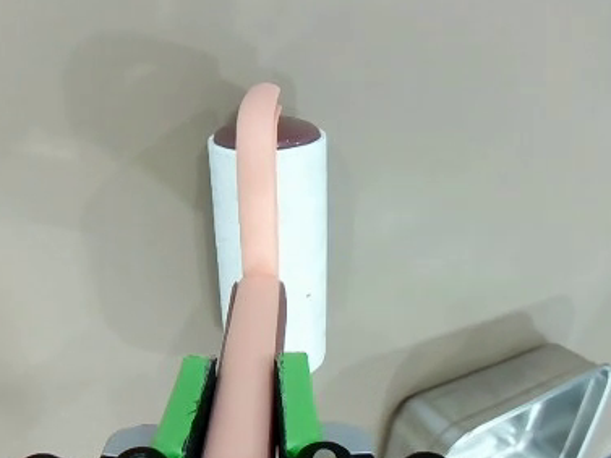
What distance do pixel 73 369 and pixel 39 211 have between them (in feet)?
0.244

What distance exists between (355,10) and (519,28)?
0.371ft

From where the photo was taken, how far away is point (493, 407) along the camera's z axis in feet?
1.103

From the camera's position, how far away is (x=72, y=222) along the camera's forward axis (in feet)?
0.704

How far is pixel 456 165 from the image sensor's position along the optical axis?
1.012ft

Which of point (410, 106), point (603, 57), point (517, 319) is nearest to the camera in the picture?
point (410, 106)

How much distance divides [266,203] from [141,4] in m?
0.090

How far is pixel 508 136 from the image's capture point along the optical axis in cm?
32.4

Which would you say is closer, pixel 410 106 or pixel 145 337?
pixel 145 337

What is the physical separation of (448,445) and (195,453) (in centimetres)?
22.7

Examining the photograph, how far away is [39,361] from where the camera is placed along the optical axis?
0.226m

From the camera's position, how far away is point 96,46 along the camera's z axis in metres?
0.197

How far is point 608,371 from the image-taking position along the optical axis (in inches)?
15.11

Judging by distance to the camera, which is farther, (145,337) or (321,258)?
(145,337)

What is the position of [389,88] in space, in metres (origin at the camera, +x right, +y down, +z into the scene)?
(0.040, -0.066, 0.270)

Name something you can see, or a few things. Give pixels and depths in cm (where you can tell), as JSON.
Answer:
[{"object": "roller", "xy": [271, 238], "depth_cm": 18.9}, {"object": "pan", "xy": [504, 426]}]

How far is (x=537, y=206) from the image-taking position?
36.0cm

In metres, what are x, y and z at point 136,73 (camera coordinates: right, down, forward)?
(-0.062, -0.059, 0.209)
